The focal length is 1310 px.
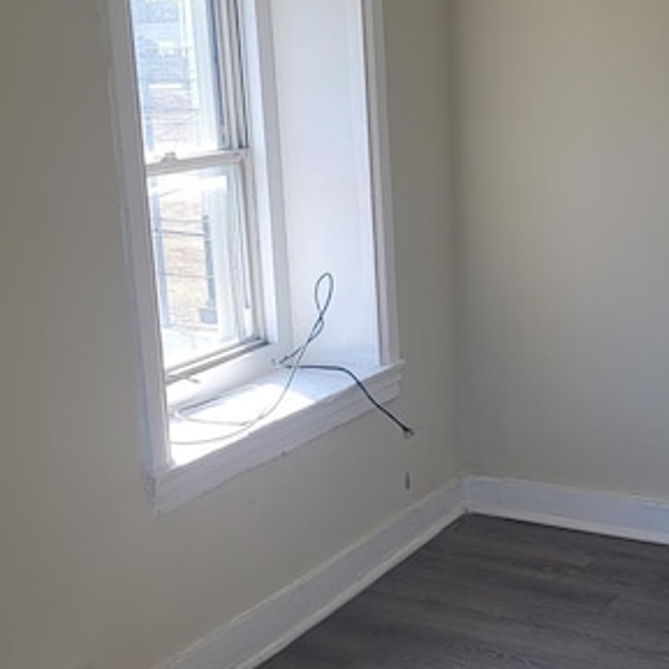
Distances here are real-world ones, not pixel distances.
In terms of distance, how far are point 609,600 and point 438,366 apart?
91 centimetres

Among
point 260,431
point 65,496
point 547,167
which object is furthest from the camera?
point 547,167

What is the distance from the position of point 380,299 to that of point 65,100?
124cm

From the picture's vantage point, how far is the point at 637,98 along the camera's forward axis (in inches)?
139

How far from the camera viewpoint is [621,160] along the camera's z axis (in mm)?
3599

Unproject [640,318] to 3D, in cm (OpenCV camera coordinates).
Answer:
(87, -5, 367)

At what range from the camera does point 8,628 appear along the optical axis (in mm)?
2531

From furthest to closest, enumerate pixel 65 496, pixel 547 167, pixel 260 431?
1. pixel 547 167
2. pixel 260 431
3. pixel 65 496

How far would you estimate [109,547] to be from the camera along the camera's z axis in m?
2.75

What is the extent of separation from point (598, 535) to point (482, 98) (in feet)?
4.34

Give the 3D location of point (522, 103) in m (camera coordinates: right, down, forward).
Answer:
(0.53, -0.65, 3.73)

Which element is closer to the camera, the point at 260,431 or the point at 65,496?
the point at 65,496

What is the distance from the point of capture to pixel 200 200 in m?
3.39

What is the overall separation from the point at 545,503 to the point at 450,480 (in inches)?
12.0

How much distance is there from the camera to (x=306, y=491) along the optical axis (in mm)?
3359

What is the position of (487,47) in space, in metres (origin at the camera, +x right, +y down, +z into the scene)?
(0.44, -0.81, 3.75)

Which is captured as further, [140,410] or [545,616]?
[545,616]

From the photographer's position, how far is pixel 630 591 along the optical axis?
11.3 ft

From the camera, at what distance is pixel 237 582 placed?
3.13m

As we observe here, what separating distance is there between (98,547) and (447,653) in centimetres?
93

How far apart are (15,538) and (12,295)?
1.50 ft

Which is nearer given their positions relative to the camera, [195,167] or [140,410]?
[140,410]

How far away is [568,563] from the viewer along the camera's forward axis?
3.64 meters
